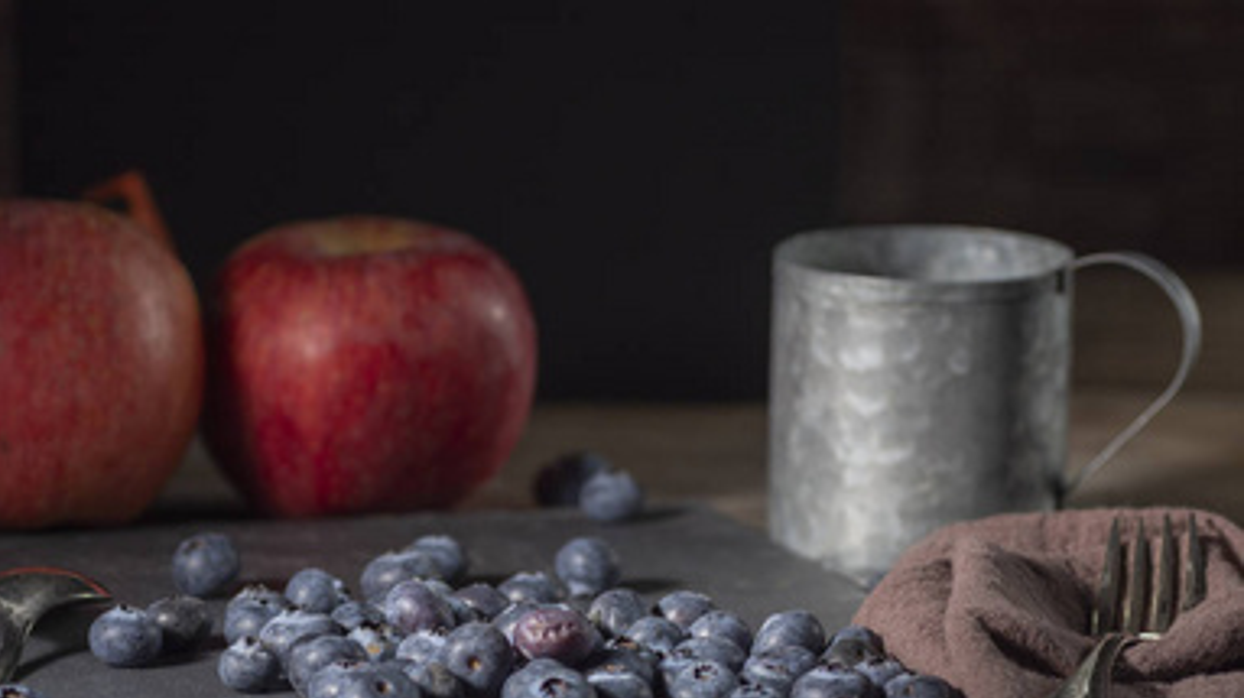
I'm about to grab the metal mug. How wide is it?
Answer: About 8.0 centimetres.
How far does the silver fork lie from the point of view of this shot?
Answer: Roughly 66.7 centimetres.
